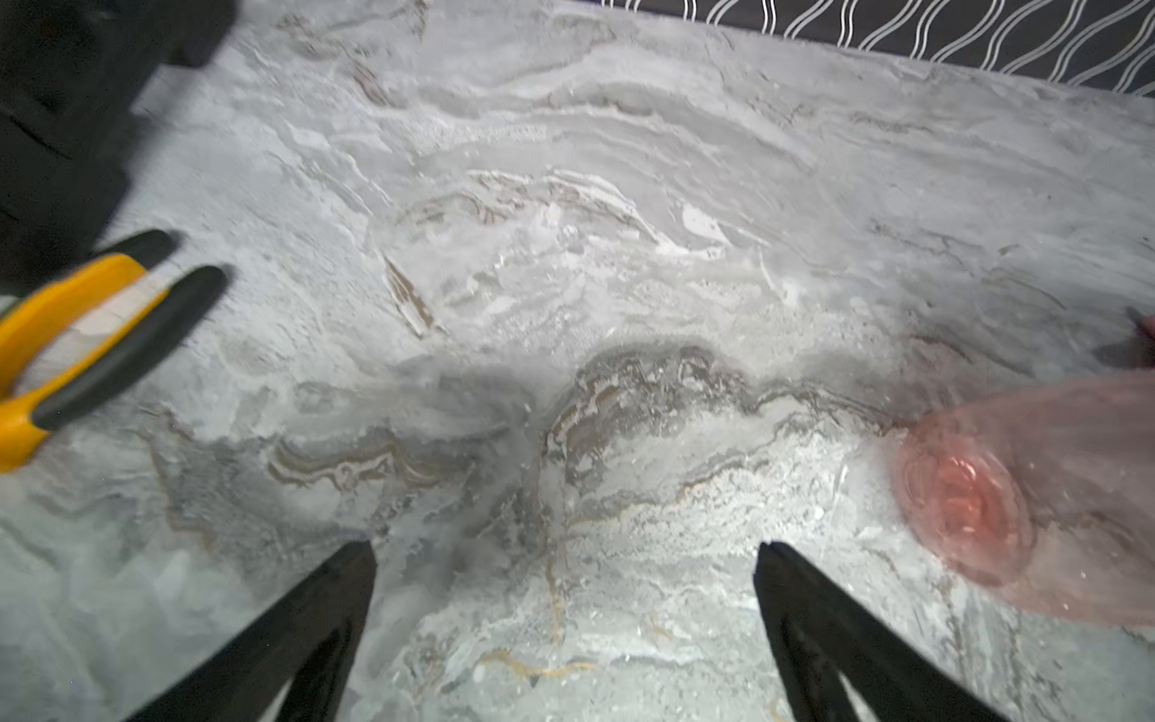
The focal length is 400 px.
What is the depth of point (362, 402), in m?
0.189
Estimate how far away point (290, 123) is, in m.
0.251
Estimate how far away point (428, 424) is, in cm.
18.9
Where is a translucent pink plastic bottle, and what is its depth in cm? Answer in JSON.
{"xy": [1024, 472], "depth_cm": 22.1}
